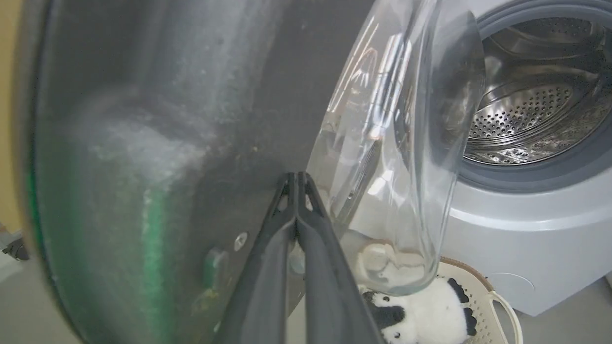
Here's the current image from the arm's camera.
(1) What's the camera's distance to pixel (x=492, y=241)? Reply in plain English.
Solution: 52.5 cm.
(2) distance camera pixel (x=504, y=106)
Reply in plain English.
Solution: 69.5 cm.
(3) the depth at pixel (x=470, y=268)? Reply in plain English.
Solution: Maybe 53.0 cm.
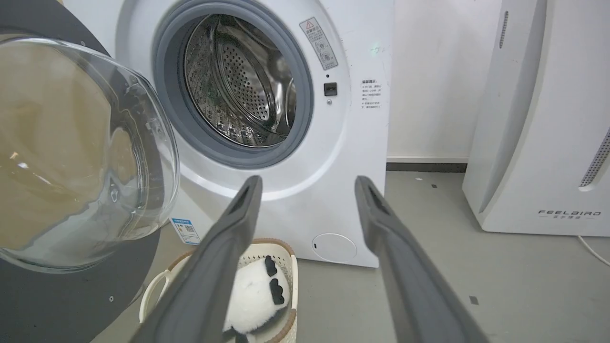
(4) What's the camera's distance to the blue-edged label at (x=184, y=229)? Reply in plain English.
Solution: 72.1 cm.
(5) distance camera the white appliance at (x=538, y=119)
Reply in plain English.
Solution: 47.2 cm.
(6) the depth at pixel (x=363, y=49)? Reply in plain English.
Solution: Maybe 34.9 cm.
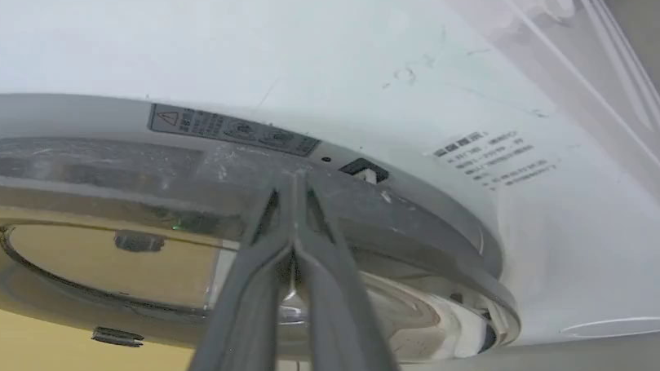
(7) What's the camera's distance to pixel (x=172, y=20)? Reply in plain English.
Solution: 11.1 cm.
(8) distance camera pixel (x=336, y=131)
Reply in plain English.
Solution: 15.6 cm.
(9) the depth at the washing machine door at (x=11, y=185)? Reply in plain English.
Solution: Maybe 12.1 cm.
